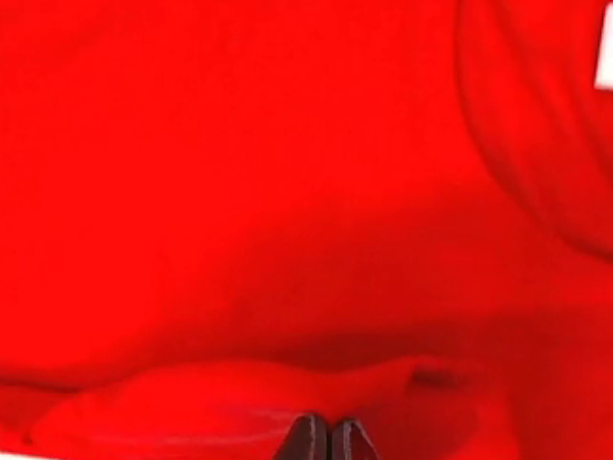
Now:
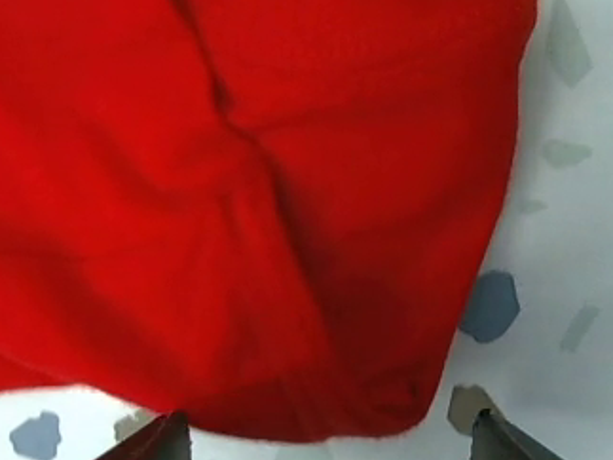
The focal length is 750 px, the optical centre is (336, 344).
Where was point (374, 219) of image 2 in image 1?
[604, 394]
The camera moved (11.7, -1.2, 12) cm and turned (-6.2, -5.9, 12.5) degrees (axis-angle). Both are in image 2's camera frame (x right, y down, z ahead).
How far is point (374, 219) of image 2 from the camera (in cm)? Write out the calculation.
Match in image 1: (604, 394)
Lens distortion: small
Corrected for the turn = (604, 394) rotated by (6.2, 5.9, -12.5) degrees = (691, 243)
Parallax in x = 691 - 374 = 317 px
Pixels from centre = 691 - 336 = 355 px
Depth = (focal length * move right - pixels from centre * move ahead) / parallax = (750 * 11.7 - 355 * 12) / 317 = (8775 - 4260) / 317 = 4515 / 317 = 14.2 cm
